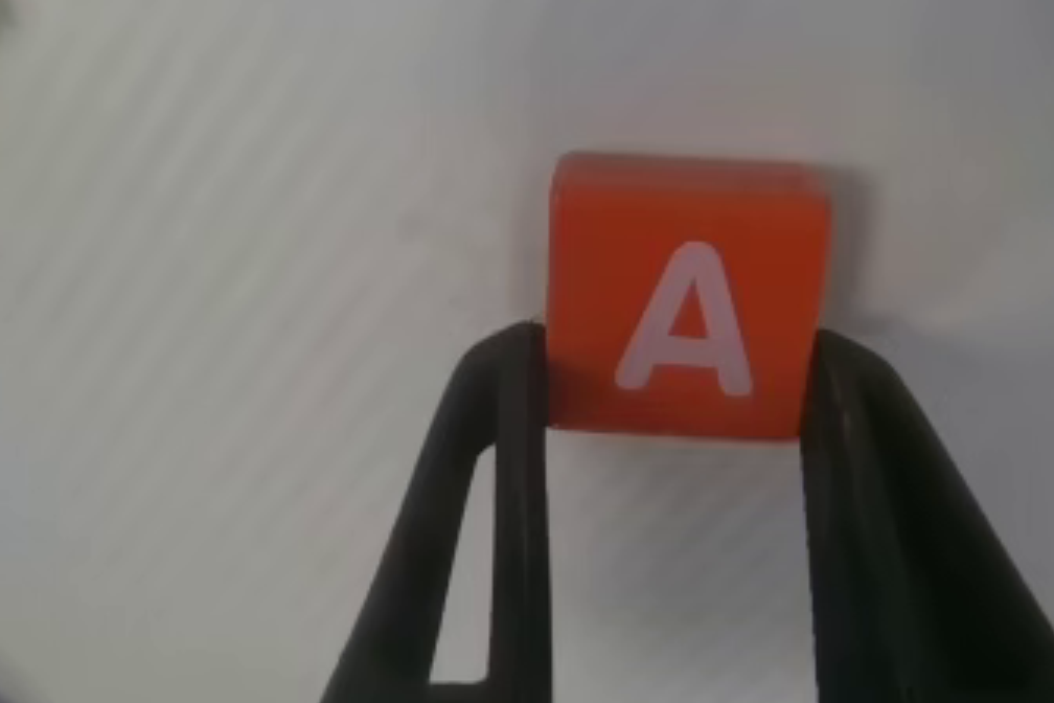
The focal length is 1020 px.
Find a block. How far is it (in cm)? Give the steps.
Position in the image: (685, 236)
Opposite edges: (550, 291), (819, 303)
Size in pixels = sqrt((819 - 550)^2 + (303 - 291)^2) = 269 px
Actual size: about 3.0 cm
Distance from the camera = focal length * actual size / size in pixels = 1020 * 3.0 / 269 = 11.4 cm
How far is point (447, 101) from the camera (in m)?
0.12
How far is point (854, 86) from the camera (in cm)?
11.7
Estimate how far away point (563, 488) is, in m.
0.14
